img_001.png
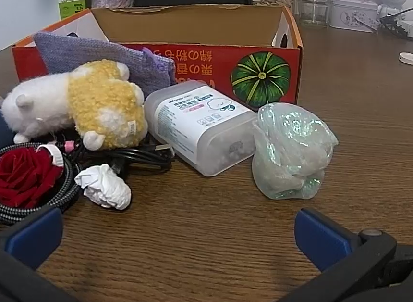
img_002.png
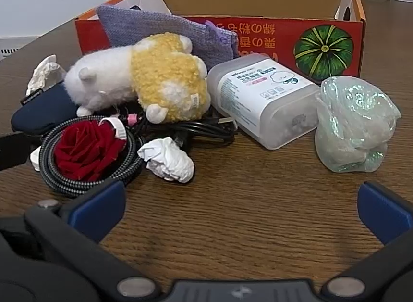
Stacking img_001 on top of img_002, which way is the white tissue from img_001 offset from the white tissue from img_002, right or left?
left
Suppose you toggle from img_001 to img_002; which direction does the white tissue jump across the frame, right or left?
right
